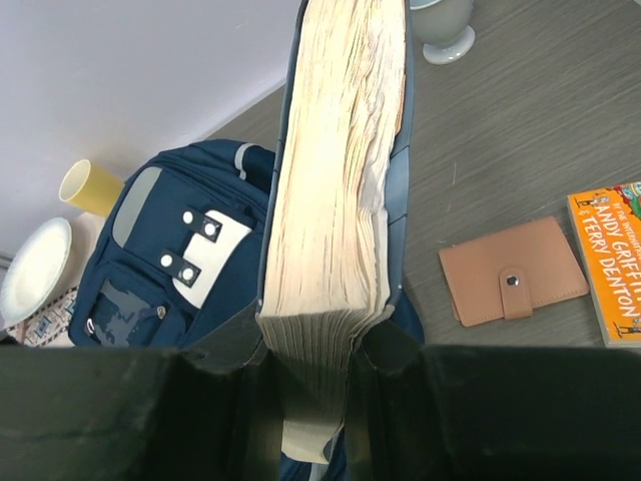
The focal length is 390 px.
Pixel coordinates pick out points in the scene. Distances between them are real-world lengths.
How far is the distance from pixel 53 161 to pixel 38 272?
0.747 ft

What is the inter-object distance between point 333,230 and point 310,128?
28 millimetres

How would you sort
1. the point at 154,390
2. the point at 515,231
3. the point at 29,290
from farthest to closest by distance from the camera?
the point at 29,290 > the point at 515,231 > the point at 154,390

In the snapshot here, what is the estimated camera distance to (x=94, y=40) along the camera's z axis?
1.803ft

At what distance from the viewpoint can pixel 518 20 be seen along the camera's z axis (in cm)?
46.3

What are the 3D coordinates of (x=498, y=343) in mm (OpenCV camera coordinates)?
(154, 90, 340)

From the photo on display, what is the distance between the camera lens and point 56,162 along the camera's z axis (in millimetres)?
701

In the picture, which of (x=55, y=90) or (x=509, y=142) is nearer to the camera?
(x=509, y=142)

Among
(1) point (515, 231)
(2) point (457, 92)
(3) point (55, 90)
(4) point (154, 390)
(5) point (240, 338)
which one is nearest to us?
(4) point (154, 390)

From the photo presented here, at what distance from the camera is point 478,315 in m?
0.343

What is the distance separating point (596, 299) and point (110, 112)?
0.708m

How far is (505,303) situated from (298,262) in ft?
0.962

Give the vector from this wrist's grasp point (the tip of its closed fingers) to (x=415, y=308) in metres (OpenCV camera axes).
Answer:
(0.095, 0.049, 0.238)

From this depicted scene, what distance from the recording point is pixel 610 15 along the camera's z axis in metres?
0.407

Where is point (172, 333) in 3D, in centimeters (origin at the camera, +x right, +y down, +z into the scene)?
(-17.1, 10.7, 44.8)

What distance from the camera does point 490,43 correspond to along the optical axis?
1.535ft

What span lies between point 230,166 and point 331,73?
38.8cm

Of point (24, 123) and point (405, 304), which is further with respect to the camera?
point (24, 123)

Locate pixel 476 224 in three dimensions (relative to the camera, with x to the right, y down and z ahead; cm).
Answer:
(15.4, -1.5, 39.0)

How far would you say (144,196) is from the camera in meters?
0.487

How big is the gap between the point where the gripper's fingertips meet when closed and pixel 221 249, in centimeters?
31.5

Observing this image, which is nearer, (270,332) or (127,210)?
(270,332)

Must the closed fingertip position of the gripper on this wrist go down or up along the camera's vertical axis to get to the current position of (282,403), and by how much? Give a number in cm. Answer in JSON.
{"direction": "down", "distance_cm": 2.5}

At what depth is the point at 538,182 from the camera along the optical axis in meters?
0.376

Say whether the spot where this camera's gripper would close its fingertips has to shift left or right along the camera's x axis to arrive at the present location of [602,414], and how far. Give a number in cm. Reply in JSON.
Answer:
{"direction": "right", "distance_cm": 2.6}

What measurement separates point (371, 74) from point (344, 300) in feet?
0.196

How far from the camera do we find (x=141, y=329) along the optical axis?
46.5cm
